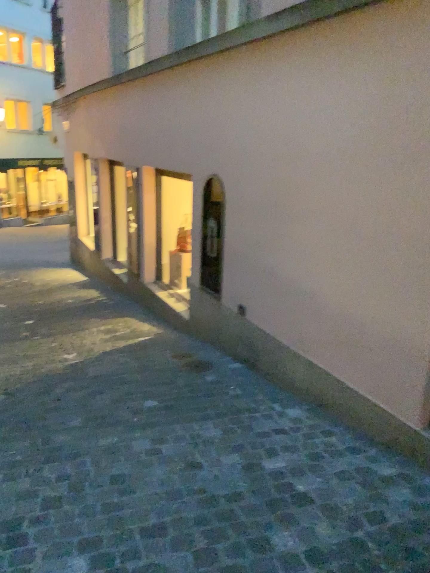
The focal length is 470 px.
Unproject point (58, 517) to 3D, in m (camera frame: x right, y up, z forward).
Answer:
(-0.66, -1.01, 2.02)

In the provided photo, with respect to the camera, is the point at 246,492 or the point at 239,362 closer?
the point at 246,492

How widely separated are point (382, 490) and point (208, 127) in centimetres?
326

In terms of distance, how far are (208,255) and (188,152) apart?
1105 mm

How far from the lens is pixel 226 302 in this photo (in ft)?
14.0

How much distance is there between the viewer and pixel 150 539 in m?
1.86

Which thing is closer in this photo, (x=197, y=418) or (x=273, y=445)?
(x=273, y=445)

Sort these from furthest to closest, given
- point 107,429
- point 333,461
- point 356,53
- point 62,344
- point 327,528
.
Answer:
point 62,344 → point 107,429 → point 356,53 → point 333,461 → point 327,528

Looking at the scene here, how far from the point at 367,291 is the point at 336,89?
115 cm

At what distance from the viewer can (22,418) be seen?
9.73ft

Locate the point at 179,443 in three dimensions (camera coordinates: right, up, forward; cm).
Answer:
(-19, -90, 261)

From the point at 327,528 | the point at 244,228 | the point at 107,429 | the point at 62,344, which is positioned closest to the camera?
the point at 327,528

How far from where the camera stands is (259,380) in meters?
3.53

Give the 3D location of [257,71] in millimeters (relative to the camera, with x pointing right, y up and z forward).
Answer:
(314, 1510, 3434)

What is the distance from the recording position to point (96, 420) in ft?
9.55

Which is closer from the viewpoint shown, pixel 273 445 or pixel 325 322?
pixel 273 445

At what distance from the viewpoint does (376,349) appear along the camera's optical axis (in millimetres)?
2598

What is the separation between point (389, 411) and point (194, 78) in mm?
3438

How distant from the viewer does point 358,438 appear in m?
2.61

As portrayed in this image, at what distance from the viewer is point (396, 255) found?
2402 mm

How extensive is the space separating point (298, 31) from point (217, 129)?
1.26m

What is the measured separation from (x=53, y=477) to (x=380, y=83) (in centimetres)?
254

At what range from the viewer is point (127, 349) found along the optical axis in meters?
4.32
